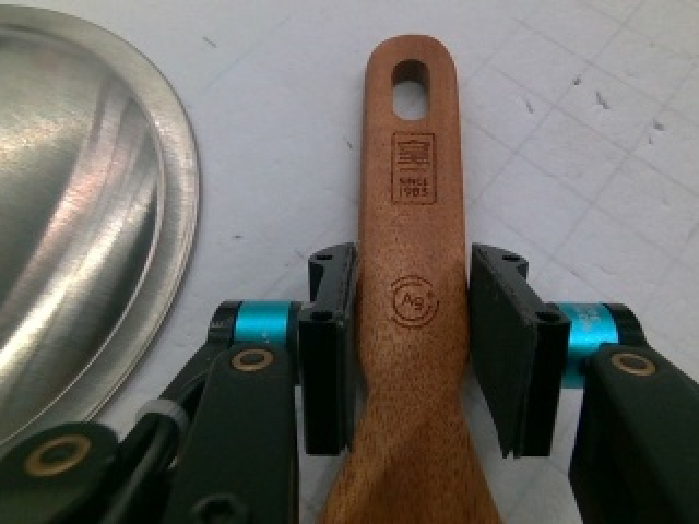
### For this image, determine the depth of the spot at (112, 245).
0.118 meters

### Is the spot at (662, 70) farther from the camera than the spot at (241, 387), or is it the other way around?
The spot at (662, 70)

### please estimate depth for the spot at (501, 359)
0.077 meters

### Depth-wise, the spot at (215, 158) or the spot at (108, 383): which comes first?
The spot at (108, 383)

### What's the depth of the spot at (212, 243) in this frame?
0.122 meters

